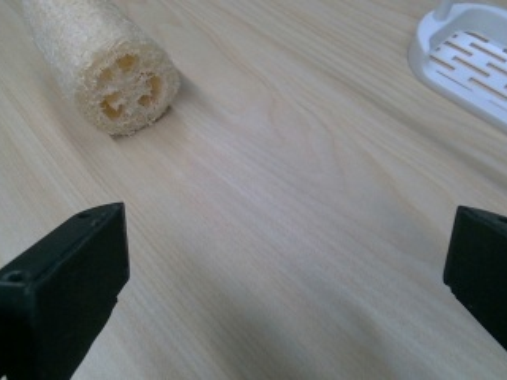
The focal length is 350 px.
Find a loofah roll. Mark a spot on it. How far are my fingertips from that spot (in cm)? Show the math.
Where the fingertips would meet: at (278, 216), depth ≈ 11.2 cm
Loofah roll: at (118, 76), depth ≈ 14.9 cm
Forward = object depth - fingertip depth = 14.9 - 11.2 = 3.7 cm
Right of the fingertips ≈ -6.7 cm
Down from the fingertips ≈ -5.8 cm
Straight-line distance = √(forward² + right² + down²) = √(3.7² + (-6.7)² + (-5.8)²) = 9.6 cm
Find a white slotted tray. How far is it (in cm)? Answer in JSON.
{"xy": [495, 60], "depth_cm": 19.4}
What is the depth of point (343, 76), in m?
0.193
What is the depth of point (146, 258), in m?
0.142
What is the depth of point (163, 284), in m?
0.136
